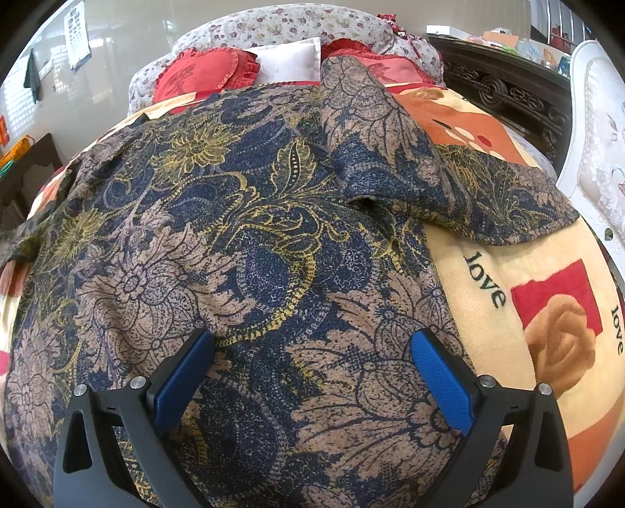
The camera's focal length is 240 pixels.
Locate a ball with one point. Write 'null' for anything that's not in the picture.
null
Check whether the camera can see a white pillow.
yes
